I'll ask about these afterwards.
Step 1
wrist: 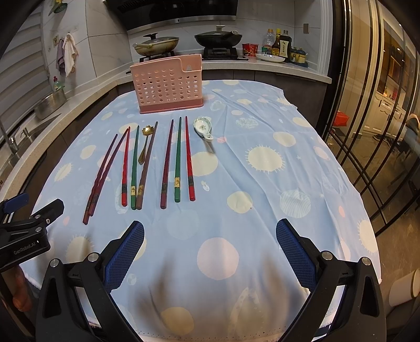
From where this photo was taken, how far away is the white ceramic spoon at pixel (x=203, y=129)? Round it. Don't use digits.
Thirty-three centimetres
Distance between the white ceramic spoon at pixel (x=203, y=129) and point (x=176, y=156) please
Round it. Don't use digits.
Nine centimetres
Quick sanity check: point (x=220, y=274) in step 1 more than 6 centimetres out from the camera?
Yes
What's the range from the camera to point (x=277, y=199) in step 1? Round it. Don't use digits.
Twenty-one centimetres
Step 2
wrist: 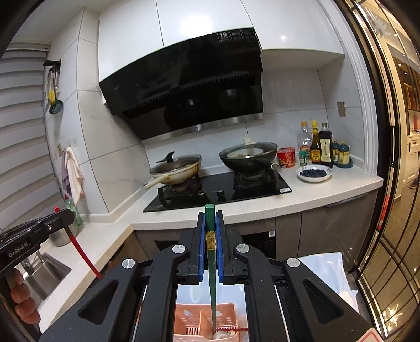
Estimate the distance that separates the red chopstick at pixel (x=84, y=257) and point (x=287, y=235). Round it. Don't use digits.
Seventy-two centimetres
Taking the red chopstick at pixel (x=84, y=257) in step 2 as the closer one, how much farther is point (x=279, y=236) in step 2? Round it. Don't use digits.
Forty-eight centimetres
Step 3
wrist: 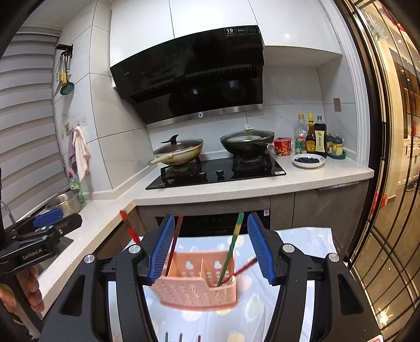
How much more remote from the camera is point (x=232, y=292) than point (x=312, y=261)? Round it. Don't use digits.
Eighteen centimetres
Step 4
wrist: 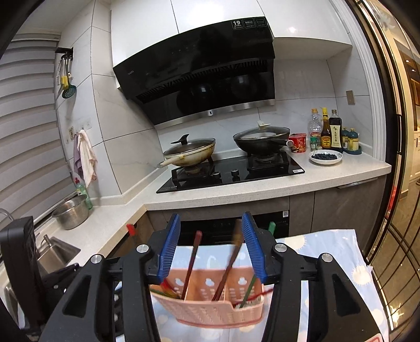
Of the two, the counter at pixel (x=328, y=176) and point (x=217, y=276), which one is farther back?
The counter at pixel (x=328, y=176)
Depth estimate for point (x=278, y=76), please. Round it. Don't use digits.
Ninety-one centimetres
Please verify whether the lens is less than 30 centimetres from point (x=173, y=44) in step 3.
No
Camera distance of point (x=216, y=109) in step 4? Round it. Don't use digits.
One hundred two centimetres
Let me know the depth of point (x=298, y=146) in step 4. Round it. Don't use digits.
Ninety-one centimetres
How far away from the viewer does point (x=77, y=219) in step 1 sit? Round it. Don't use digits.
Nineteen centimetres
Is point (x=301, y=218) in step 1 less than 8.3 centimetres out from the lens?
No
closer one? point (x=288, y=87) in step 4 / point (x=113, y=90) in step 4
Point (x=113, y=90) in step 4
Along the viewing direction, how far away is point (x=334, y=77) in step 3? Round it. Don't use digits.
Sixty-nine centimetres
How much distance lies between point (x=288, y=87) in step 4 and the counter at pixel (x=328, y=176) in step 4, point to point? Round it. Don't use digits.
Seventy-two centimetres
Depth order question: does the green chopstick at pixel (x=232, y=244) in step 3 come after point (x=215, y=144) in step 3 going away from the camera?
No
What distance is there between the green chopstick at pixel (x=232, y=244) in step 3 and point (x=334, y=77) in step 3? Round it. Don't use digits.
One hundred eighteen centimetres
